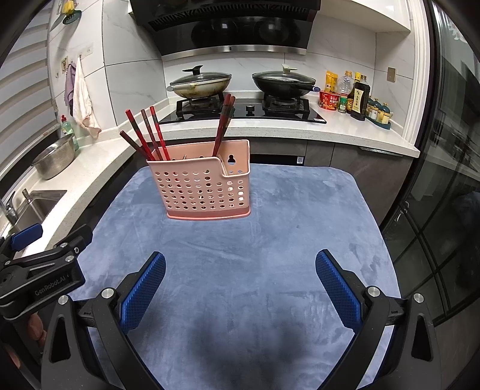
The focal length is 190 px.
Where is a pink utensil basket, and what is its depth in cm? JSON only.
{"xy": [200, 187], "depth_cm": 33.0}
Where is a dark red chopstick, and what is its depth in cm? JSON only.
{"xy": [129, 112], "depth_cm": 22.4}
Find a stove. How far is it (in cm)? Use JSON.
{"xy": [269, 107], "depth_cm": 80.8}
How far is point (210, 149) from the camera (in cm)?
34.6
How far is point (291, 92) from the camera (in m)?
0.726
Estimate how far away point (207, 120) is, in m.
0.723
